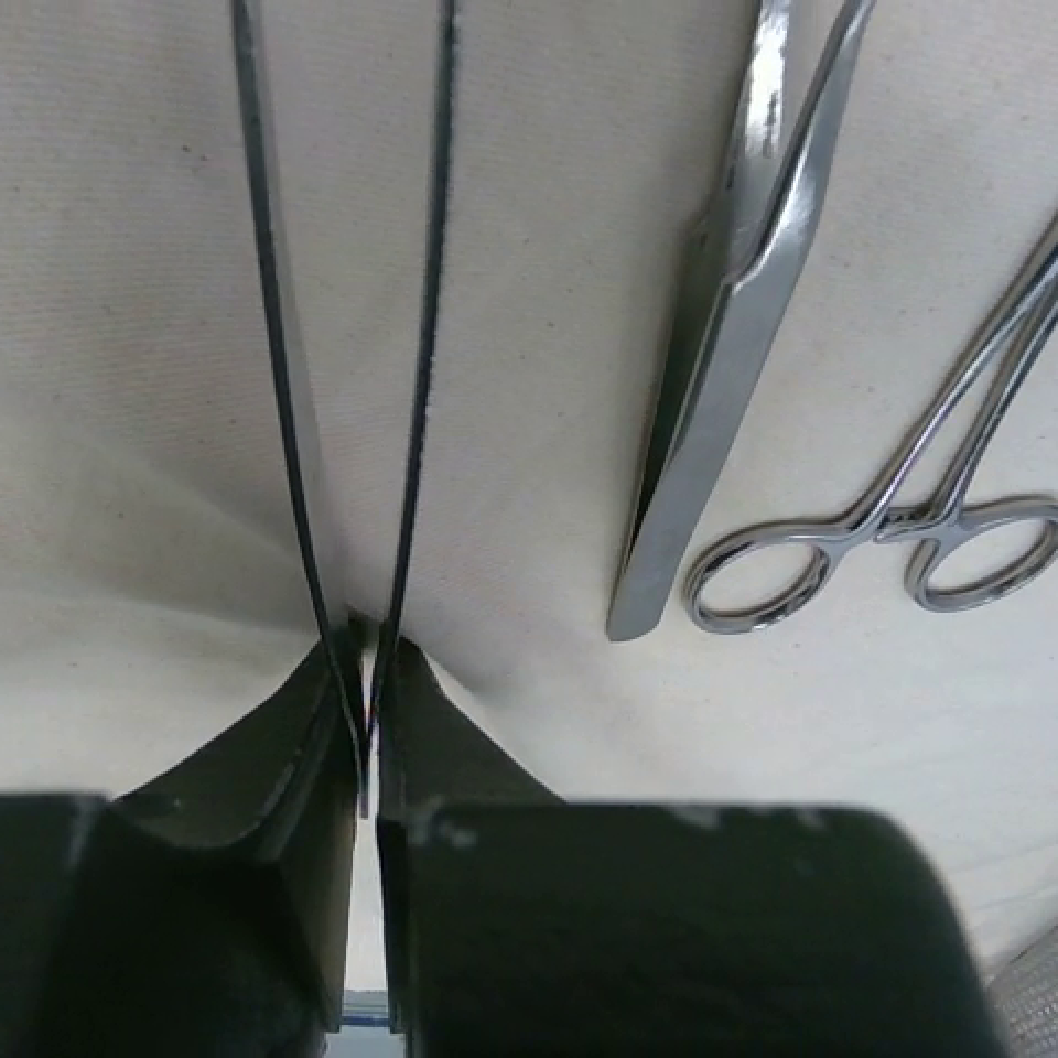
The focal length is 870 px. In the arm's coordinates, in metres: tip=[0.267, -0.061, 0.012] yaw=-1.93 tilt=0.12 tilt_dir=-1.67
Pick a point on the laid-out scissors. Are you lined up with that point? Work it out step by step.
Laid-out scissors: pixel (1010, 340)
Spot straight below the gripper: (376, 638)
Gap right in the picture ~ 0.083 m
Gap up in the picture ~ 0.058 m
Picture right, in the arm's axes = (cos(yaw), sin(yaw)) = (cos(-1.93), sin(-1.93)) = (-0.352, -0.936)
Picture up, in the arm's axes = (-sin(yaw), cos(yaw)) = (0.936, -0.352)
Move = gap right * picture right + gap up * picture up = 0.083 * (-0.352, -0.936) + 0.058 * (0.936, -0.352) = (0.025, -0.098) m
Target = tip + move = (0.267, -0.061) + (0.025, -0.098) = (0.292, -0.159) m
Distance to move = sqrt(0.025**2 + (-0.098)**2) = 0.101 m
Lined up (within 0.02 m)? 0.101 >= 0.02, so no
